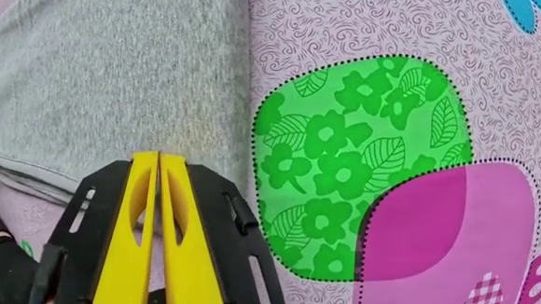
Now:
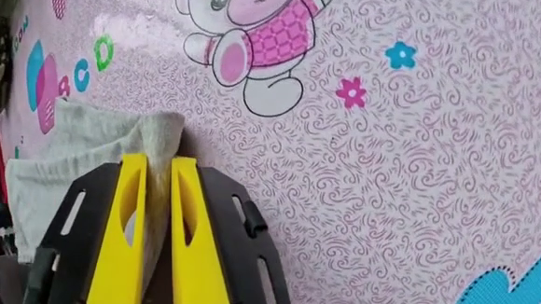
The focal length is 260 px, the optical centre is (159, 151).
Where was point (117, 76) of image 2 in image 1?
out of view
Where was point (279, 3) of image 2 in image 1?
out of view
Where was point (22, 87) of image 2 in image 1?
out of view
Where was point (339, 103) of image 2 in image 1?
out of view
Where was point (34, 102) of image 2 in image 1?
out of view
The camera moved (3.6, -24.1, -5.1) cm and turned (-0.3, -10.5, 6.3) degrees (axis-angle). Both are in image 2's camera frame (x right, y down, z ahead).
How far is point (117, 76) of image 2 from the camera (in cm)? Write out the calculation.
Same point in image 1: out of view, so can't triangulate
Depth by eye ~ 27.9 cm
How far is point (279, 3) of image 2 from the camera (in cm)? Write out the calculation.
Same point in image 1: out of view, so can't triangulate
Depth by eye ~ 13.7 cm
